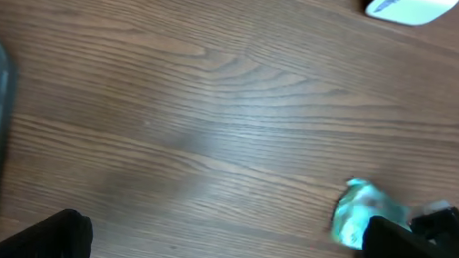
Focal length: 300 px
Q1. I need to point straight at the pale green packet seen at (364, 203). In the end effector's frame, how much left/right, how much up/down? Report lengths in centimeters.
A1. Move the gripper 17.1cm right and 17.0cm down.

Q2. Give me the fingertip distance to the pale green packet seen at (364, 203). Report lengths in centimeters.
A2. Looks like 31.7cm.

